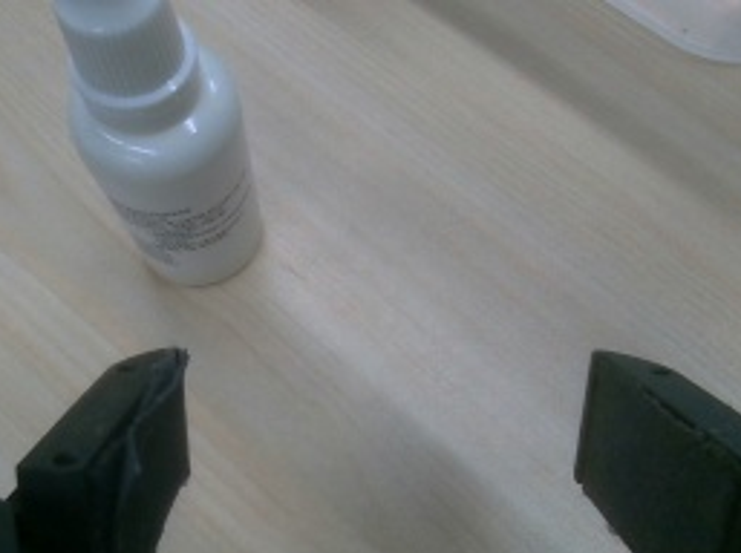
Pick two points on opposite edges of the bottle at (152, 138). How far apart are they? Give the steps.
Real size ≈ 2.8 cm
Opposite edges: (78, 151), (243, 124)
Size in pixels = √((243 - 78)² + (151 - 124)²) = 167 px
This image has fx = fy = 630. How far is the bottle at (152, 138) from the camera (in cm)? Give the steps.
Depth = focal length × real size / size in pixels = 630 × 2.8 / 167 = 10.6 cm
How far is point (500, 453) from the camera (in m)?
0.141
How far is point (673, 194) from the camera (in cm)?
15.9
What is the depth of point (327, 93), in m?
0.168
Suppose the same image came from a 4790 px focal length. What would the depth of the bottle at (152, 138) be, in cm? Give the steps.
Depth = focal length × real size / size in pixels = 4790 × 2.8 / 167 = 80.3 cm
